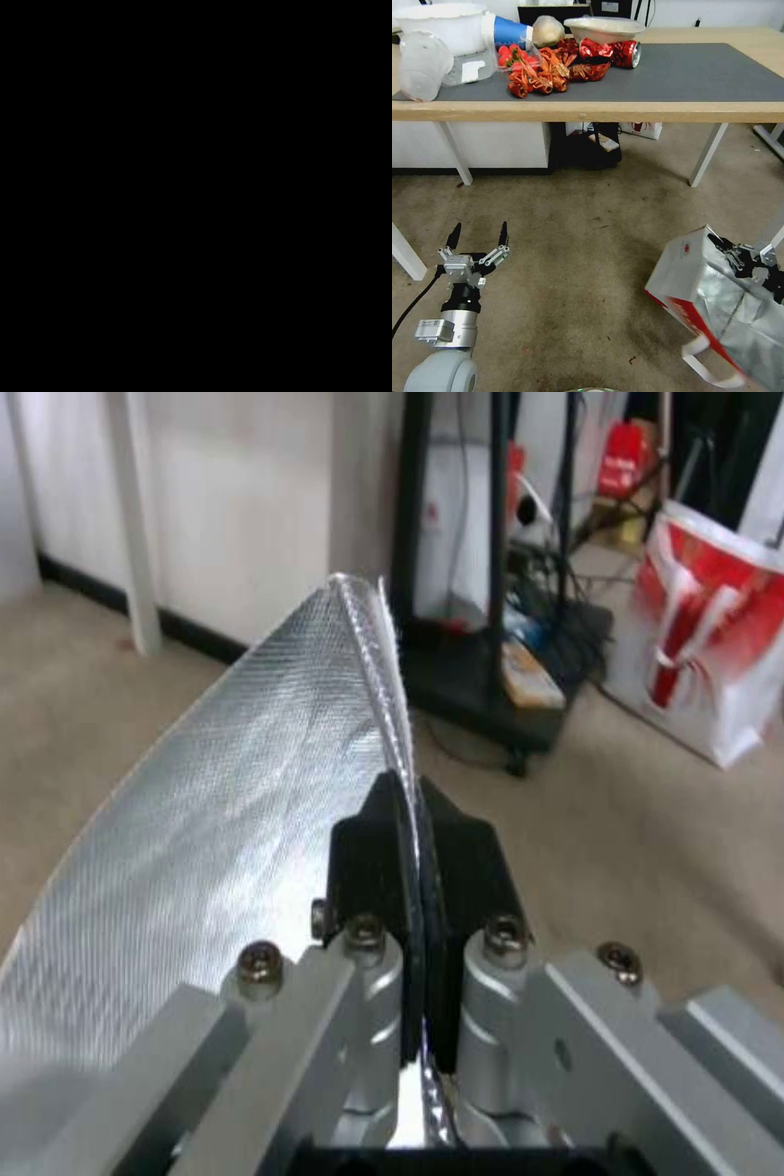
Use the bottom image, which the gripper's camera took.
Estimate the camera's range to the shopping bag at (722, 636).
102 cm.
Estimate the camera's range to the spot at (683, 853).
88 cm.
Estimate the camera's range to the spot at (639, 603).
115 cm.
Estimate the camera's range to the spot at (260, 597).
104 cm.
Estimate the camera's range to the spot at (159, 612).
120 cm.
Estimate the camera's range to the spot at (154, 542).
114 cm.
